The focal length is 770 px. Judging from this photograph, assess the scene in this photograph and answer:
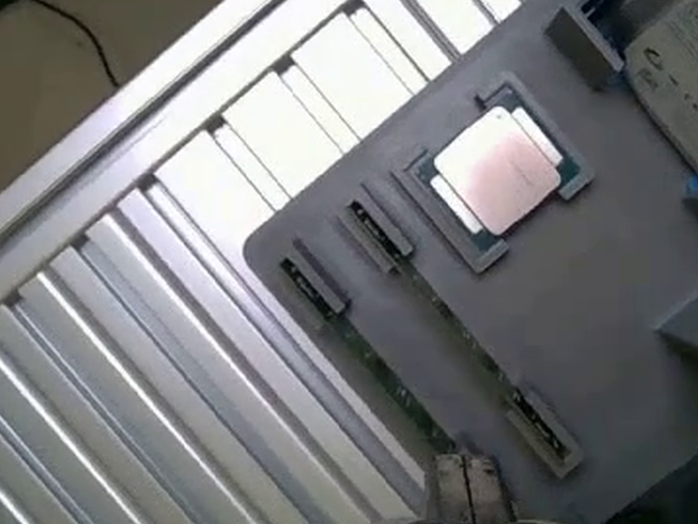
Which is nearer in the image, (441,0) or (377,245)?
(377,245)

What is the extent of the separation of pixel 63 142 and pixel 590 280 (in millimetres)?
237

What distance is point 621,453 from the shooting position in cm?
32.2

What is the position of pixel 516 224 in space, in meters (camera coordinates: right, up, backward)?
(0.072, 0.016, -0.321)

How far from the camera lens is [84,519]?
351 mm

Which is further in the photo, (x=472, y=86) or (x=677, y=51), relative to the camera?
(x=472, y=86)

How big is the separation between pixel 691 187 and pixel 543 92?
0.075 meters

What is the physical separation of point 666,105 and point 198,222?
0.202 meters

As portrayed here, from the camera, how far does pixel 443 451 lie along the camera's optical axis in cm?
32.6

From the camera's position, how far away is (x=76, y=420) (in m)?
0.350

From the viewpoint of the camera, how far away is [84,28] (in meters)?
1.210

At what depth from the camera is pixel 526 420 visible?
30.3cm

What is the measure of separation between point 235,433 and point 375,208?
0.402ft

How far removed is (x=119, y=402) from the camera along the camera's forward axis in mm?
348

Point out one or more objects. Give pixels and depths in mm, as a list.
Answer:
- thin green ram [394, 385]: 329 mm
- silver processor chip [499, 169]: 309 mm
- grey moulded plastic tray [613, 274]: 320 mm

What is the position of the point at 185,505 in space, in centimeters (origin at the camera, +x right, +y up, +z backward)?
(-7.3, -10.9, -34.8)

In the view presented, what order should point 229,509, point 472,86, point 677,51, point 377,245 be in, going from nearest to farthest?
point 677,51 < point 377,245 < point 472,86 < point 229,509

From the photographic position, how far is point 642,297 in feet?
1.048
